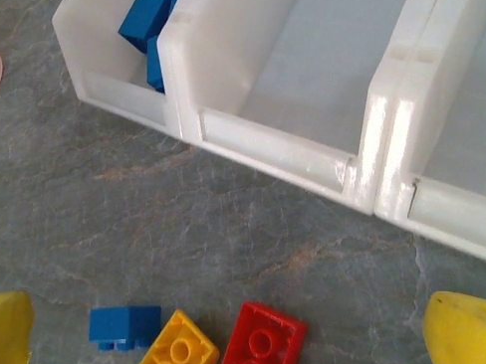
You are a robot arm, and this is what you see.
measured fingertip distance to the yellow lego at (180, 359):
14.7 cm
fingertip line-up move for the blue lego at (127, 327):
left by 5.9 cm and down by 11.1 cm
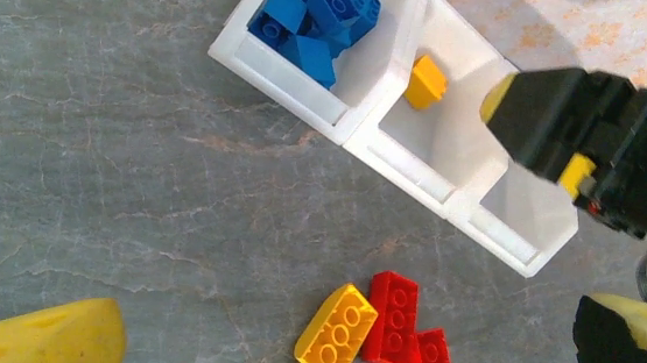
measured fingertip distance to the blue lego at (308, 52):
29.1 cm
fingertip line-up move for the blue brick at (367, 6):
right by 1.8 cm and up by 0.8 cm
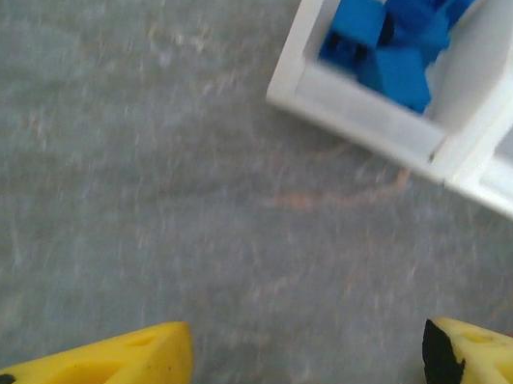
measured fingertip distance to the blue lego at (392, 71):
19.2 cm
